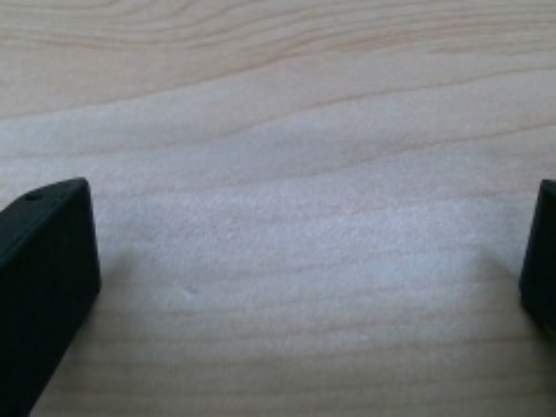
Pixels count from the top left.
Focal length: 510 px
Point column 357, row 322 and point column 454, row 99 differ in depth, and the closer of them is point column 357, row 322.
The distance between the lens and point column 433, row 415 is 0.092 metres.
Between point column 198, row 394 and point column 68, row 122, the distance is 0.068 metres.
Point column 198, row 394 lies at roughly 0.093 metres from the camera.
